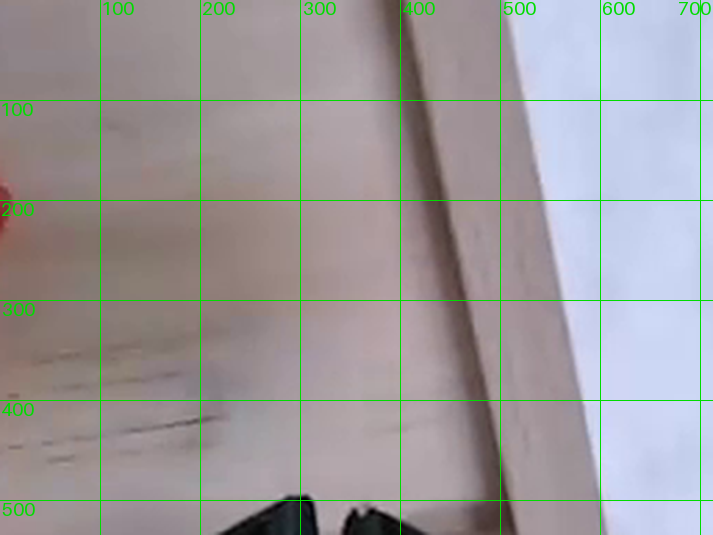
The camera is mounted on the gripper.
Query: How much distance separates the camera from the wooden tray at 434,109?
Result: Maybe 0.143 meters.
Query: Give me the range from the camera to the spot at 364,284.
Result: Around 0.147 meters.
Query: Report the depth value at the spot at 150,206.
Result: Depth: 0.145 meters.
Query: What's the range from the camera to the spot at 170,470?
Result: 0.151 meters or so.
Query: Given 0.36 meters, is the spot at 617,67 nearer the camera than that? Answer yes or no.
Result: Yes
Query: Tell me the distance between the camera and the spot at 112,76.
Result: The camera is 0.142 meters from the spot at 112,76.
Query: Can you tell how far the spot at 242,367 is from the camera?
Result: Maybe 0.149 meters.
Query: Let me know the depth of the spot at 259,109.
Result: Close to 0.143 meters.
